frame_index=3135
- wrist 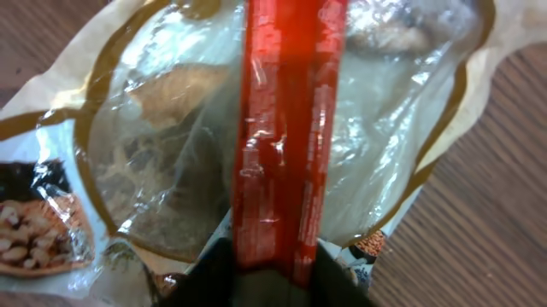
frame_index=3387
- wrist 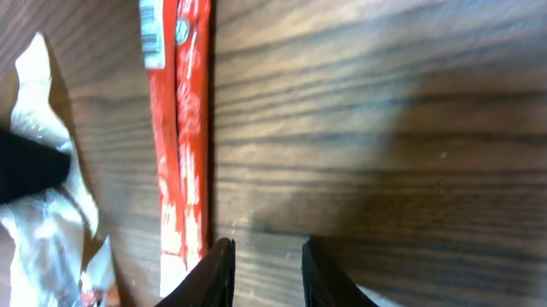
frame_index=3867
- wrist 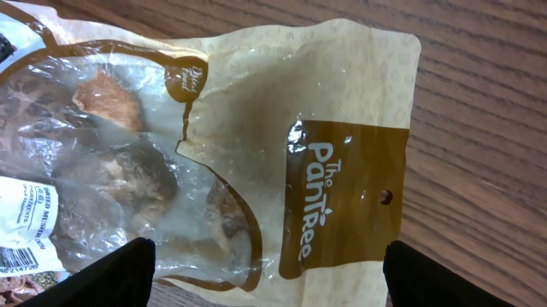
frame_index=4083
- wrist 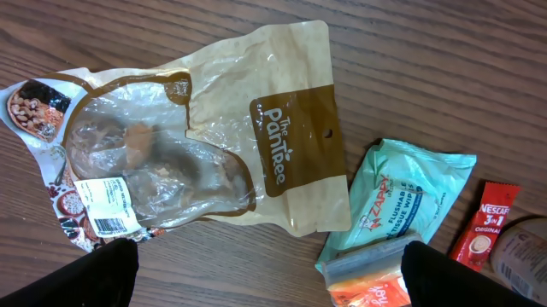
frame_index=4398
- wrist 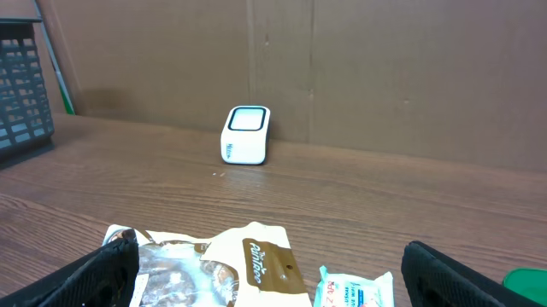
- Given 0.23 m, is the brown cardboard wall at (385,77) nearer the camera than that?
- no
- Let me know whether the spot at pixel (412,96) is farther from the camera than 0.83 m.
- no
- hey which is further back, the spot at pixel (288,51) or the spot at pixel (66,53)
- the spot at pixel (66,53)
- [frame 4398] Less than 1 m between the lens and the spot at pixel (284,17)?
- yes
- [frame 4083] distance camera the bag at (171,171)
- 0.198 m
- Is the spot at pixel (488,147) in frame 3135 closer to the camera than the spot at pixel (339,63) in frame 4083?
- yes
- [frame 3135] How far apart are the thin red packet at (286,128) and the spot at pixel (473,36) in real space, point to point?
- 0.079 m
